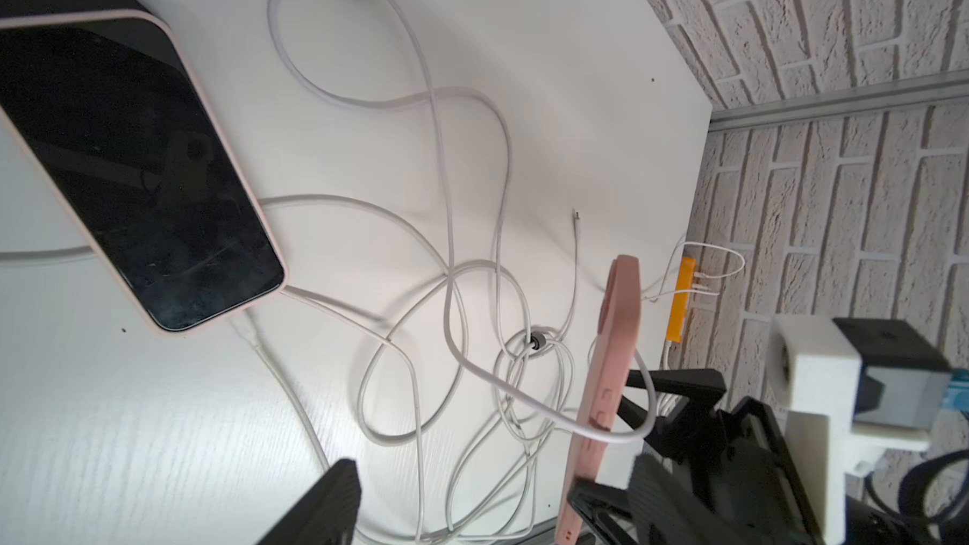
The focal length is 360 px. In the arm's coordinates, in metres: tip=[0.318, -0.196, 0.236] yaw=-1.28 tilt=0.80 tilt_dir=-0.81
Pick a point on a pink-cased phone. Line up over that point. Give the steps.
Pink-cased phone: pixel (619, 310)
Going straight down, the gripper lands at: (289, 305)
Gap right in the picture ≈ 0.081 m
Gap up in the picture ≈ 0.022 m
Picture right, in the arm's axes = (cos(yaw), sin(yaw)) = (cos(-1.28), sin(-1.28)) = (0.287, -0.958)
Picture up, in the arm's axes = (-sin(yaw), cos(yaw)) = (0.958, 0.287)
Move = gap right × picture right + gap up × picture up = 0.081 × (0.287, -0.958) + 0.022 × (0.958, 0.287) = (0.044, -0.071) m
New position = tip + move = (0.318, -0.196) + (0.044, -0.071) = (0.362, -0.267) m
Distance to move = √(0.044² + (-0.071)²) = 0.084 m
Lined up before moving (within 0.02 m)? 0.084 ≥ 0.02, so no
